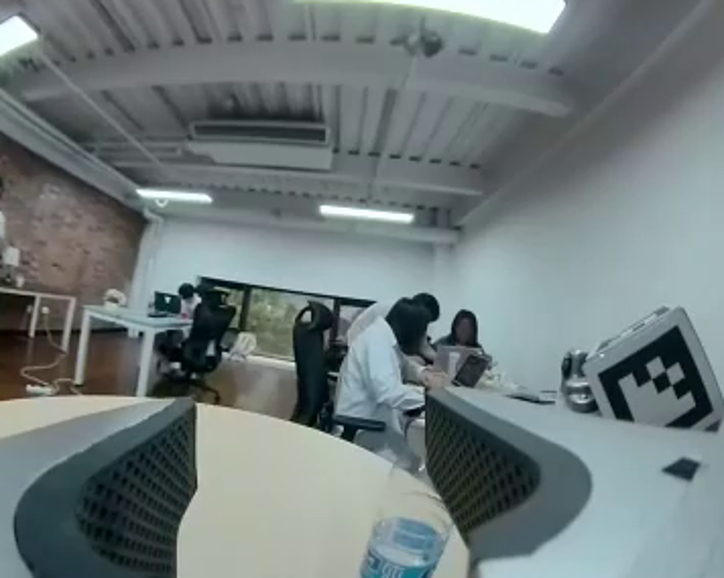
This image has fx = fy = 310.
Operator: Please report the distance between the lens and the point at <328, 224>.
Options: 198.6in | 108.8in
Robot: 198.6in
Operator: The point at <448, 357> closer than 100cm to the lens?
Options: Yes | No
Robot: No
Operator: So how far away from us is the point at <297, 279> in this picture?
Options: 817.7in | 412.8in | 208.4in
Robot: 208.4in
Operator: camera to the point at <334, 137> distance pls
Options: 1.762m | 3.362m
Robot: 3.362m
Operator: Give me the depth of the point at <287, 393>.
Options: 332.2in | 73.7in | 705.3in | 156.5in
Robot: 156.5in
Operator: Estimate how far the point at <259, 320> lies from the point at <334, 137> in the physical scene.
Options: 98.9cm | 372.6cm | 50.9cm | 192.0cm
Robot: 372.6cm
